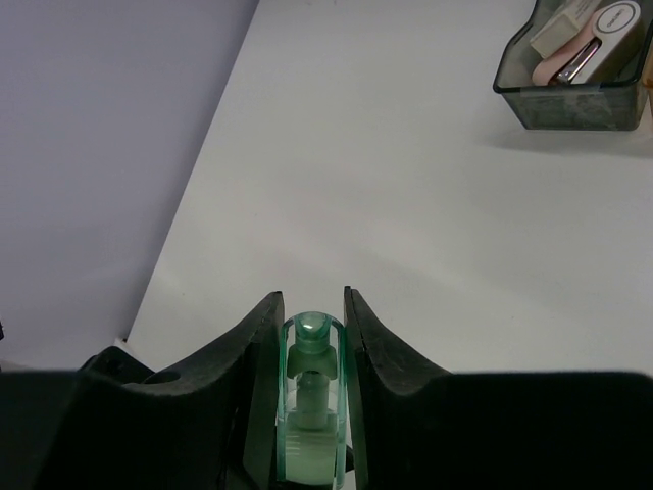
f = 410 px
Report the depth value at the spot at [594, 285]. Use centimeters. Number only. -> 25.7
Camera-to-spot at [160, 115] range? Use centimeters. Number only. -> 58.8
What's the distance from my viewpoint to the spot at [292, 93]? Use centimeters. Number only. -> 50.9
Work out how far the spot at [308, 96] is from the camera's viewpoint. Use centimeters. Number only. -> 48.7
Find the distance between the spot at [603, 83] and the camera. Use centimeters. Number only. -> 22.1
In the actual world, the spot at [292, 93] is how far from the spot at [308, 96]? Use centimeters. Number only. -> 3.3
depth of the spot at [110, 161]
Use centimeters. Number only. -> 56.0
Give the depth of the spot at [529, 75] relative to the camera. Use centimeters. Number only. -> 29.0
